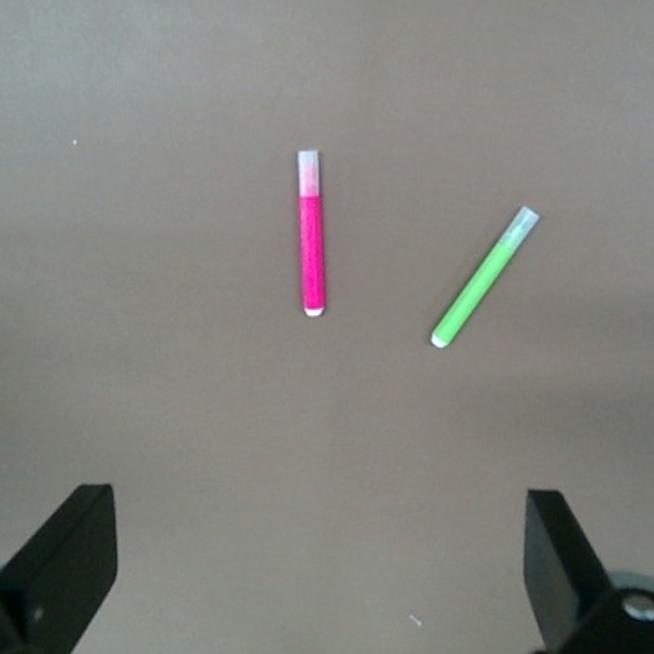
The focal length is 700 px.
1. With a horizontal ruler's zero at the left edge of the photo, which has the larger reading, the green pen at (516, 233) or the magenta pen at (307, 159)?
The green pen
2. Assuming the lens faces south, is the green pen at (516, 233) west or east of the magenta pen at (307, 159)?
West
